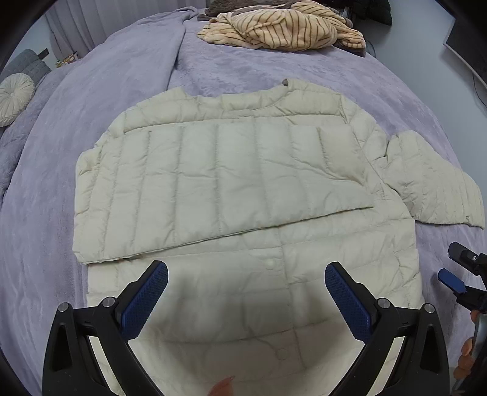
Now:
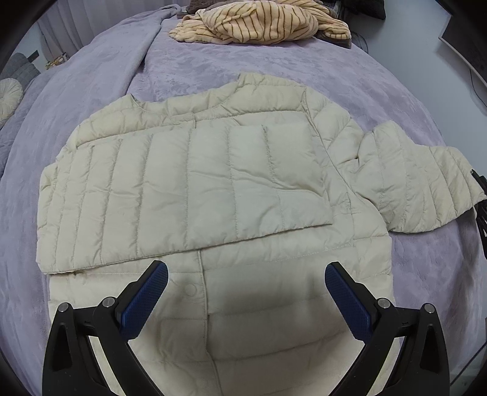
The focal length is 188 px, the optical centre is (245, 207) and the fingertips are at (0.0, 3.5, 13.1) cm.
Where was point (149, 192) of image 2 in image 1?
[225, 176]
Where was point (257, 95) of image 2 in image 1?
[305, 99]
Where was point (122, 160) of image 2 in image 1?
[189, 145]
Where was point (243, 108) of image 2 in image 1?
[295, 110]
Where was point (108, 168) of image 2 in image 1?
[174, 152]
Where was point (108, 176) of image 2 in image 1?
[175, 160]
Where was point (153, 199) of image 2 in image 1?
[228, 183]
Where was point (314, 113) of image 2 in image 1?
[349, 118]
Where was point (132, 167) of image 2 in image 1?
[203, 152]
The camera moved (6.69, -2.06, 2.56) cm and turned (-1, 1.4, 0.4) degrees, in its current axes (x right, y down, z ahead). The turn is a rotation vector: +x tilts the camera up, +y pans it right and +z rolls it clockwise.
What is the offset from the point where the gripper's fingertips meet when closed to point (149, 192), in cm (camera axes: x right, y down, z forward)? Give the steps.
Same point in image 1: (225, 176)
Lens distortion: too large to triangulate
Depth by eye ≈ 16.0 cm
Right of the camera ≈ -9.0 cm
Down from the camera ≈ -1.3 cm
From the fingertips = (right, down, depth) - fingertips = (-9.0, -1.3, 16.0) - (0.0, 3.5, 13.1) = (-9.0, -4.8, 2.9) cm
Would the fingertips close on that exact spot? no
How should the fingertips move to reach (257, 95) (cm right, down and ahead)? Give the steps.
Same point in image 1: (305, 99)
Lens distortion: too large to triangulate
Depth by eye ≈ 20.5 cm
Right of the camera ≈ 1.5 cm
Down from the camera ≈ -14.0 cm
From the fingertips = (right, down, depth) - fingertips = (1.5, -14.0, 20.5) - (0.0, 3.5, 13.1) = (1.5, -17.5, 7.4) cm
Would the fingertips close on that exact spot? no
